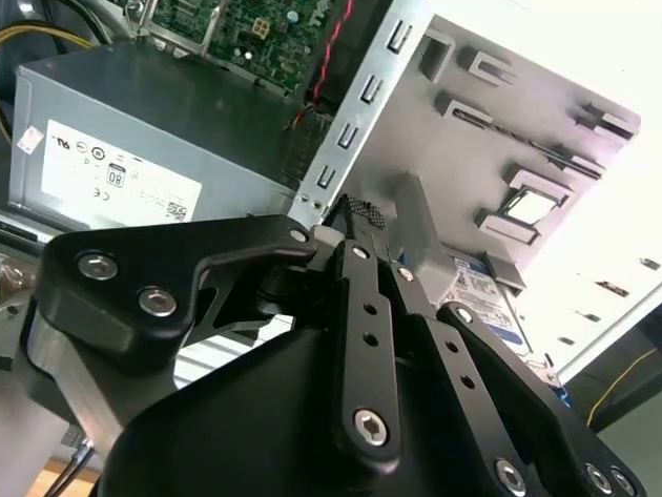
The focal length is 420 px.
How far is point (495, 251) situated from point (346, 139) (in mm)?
272

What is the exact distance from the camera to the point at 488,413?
8.0 cm

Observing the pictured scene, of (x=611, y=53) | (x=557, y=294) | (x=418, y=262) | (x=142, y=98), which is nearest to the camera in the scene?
(x=142, y=98)

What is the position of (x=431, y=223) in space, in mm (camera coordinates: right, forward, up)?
(71, 296, 18)

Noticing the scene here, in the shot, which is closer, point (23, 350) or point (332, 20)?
point (23, 350)

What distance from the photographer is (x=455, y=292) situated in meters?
0.334

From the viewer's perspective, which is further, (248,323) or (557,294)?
(557,294)

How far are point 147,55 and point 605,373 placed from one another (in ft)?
6.331

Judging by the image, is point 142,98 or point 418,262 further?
point 418,262

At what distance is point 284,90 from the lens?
32.2 cm

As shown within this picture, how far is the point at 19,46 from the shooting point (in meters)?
0.314

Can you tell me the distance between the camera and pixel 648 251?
0.409 metres

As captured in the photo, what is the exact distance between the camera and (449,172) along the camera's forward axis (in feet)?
1.191

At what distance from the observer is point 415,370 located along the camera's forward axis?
9.6 cm

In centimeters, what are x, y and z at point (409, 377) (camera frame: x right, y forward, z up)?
(1.7, 9.3, -2.9)

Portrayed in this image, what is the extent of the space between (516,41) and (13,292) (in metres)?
0.545

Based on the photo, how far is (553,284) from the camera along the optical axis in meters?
0.434

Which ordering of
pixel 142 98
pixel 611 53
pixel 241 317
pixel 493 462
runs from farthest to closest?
pixel 611 53 → pixel 142 98 → pixel 241 317 → pixel 493 462

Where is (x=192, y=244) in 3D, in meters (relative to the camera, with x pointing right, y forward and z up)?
(-0.031, 0.093, 0.001)

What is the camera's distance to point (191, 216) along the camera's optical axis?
0.220 m

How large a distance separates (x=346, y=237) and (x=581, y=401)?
6.591ft

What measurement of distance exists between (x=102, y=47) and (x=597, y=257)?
17.98 inches

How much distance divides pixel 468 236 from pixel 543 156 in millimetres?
95
